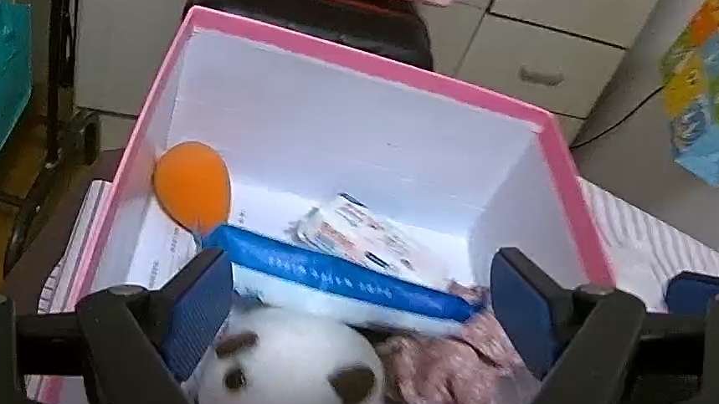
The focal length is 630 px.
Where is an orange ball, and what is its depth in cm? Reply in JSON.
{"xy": [192, 184], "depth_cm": 31.8}
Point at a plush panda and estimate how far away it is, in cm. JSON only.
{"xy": [280, 370], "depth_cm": 20.8}
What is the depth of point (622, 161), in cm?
119.3
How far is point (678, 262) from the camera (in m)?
0.456
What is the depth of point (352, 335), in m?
0.231
